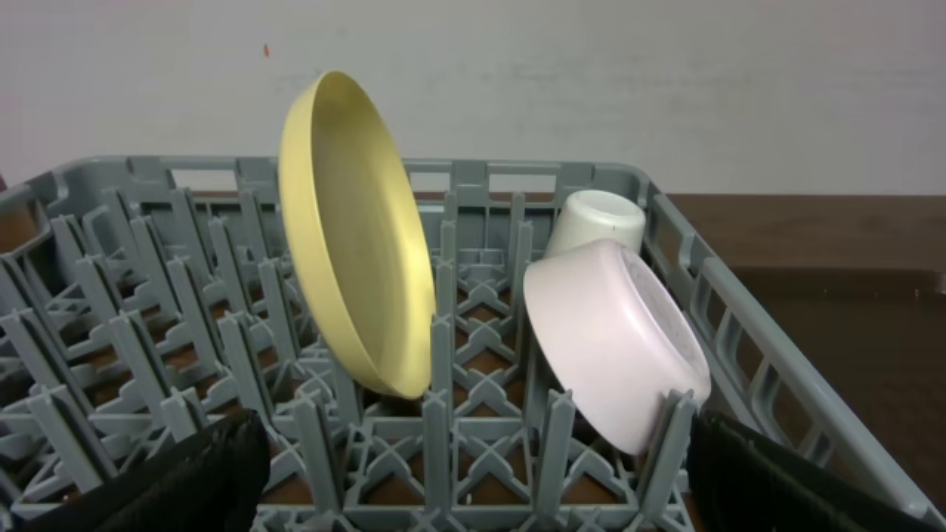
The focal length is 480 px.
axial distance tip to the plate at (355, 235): 7.9 inches.
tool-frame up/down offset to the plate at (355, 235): 1.6 inches down.
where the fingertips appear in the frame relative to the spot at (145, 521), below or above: Above.
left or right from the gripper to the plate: Left.
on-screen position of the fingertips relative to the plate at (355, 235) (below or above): Below.
